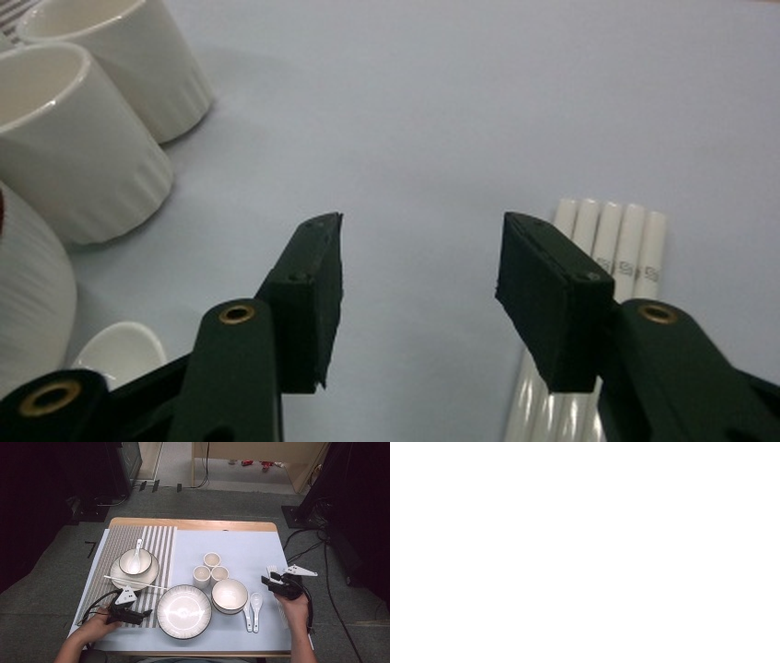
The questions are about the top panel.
What's the depth to point <655, 21>?
(A) 242 mm
(B) 418 mm
A

Say how far point <102, 360> is from the counter at <442, 111>.
(A) 185 mm
(B) 303 mm
(C) 70 mm
(D) 114 mm
A

If you stretched a string from point <460, 90> straight to point <205, 19>, how long would it be?
(A) 120 mm
(B) 225 mm
B

Report the depth value at the counter at <442, 111>.
(A) 217 mm
(B) 129 mm
A

between point <169, 389> and point <606, 187> which is further from camera
(A) point <169, 389>
(B) point <606, 187>
B

Please tell me the depth of point <361, 313> as seen from the camera.
(A) 109 mm
(B) 310 mm
(C) 155 mm
(D) 219 mm
C

Am I right that point <460, 90> is closer to the camera than point <205, 19>, or not?
(A) No
(B) Yes
B

